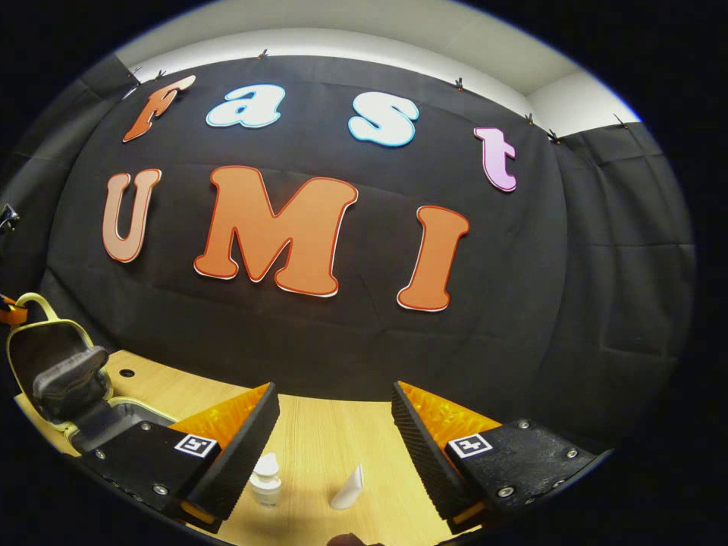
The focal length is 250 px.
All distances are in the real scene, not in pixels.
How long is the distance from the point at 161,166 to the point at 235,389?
0.75 meters

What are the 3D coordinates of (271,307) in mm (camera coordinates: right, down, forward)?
(-215, 91, 530)

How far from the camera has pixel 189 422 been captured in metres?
0.07

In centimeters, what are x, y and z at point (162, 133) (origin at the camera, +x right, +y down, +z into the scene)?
(-56.9, -49.0, 40.7)

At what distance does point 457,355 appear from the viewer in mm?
653

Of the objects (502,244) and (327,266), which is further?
(502,244)

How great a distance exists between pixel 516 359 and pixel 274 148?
1070mm

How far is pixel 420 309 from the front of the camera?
604 mm

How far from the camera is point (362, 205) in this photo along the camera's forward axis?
547mm

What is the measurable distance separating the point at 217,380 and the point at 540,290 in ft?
3.66

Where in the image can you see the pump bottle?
(265, 479)

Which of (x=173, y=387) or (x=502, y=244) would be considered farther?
(x=502, y=244)

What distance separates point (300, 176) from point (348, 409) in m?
0.71

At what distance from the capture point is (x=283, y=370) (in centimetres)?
56.8

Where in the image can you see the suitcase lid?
(44, 357)

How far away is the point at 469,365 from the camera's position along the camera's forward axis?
665 millimetres

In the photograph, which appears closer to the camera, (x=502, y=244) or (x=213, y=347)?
(x=213, y=347)

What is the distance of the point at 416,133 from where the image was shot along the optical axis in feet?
1.88

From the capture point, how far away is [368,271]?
1.850 ft

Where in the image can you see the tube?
[349, 487]
